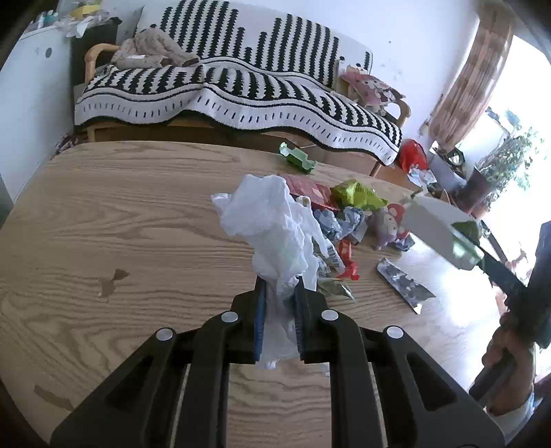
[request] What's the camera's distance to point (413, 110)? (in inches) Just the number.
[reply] 63.6
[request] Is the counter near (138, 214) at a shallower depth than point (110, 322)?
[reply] No.
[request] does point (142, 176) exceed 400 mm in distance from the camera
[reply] No.
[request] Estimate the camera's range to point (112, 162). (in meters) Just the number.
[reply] 0.279
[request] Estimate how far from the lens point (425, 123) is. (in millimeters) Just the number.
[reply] 1741
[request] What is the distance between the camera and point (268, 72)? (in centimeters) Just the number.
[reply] 101.6
